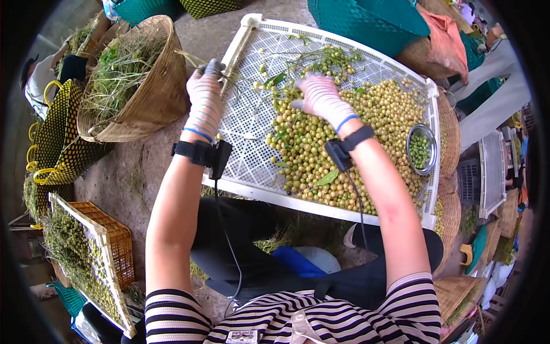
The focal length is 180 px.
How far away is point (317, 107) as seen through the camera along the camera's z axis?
0.326 m

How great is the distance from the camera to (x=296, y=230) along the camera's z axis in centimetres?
68.5

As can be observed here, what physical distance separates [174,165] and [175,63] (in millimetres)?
511

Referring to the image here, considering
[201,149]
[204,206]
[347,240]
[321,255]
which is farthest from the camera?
[347,240]

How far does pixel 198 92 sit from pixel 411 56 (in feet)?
3.817

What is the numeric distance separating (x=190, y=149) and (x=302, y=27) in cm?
59.0

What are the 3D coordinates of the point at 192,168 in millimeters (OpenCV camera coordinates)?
(-124, -5, 245)

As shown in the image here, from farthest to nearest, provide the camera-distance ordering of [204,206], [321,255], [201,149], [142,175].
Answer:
1. [142,175]
2. [321,255]
3. [204,206]
4. [201,149]

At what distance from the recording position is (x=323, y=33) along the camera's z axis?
0.478m

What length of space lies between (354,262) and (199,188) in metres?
0.826

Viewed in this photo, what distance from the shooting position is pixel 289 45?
0.493 m

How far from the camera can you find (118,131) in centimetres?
41.2

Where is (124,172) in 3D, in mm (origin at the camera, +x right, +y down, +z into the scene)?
(-872, 9, 746)

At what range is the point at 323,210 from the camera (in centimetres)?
42.1

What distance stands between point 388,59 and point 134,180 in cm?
132.6

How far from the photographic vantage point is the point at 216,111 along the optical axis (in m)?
0.265

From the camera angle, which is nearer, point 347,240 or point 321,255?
point 321,255

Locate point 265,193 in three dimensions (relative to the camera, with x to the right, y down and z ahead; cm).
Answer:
(-2.2, 5.1, 41.5)

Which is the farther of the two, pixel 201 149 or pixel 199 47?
pixel 199 47

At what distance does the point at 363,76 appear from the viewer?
0.495 m

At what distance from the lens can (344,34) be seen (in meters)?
0.521

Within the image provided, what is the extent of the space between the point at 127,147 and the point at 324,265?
1158 millimetres
